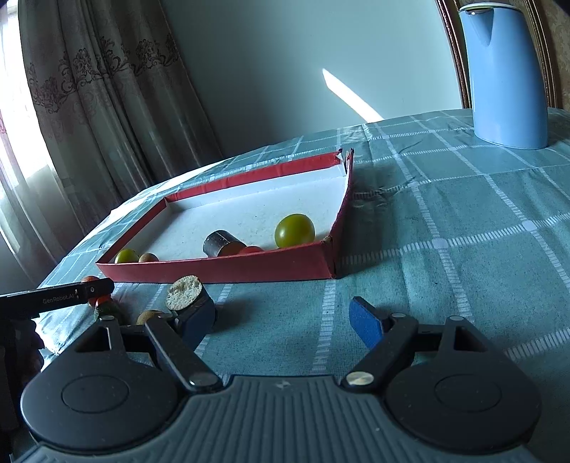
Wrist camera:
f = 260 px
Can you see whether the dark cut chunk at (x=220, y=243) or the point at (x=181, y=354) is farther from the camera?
The dark cut chunk at (x=220, y=243).
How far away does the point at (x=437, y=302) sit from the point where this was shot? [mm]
About 142 mm.
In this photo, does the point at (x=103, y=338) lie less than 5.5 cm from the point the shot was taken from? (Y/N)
N.
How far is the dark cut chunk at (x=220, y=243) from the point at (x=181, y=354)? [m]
About 0.17 m.
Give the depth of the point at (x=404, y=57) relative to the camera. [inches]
About 29 in.
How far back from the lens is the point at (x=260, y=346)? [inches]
About 6 in.
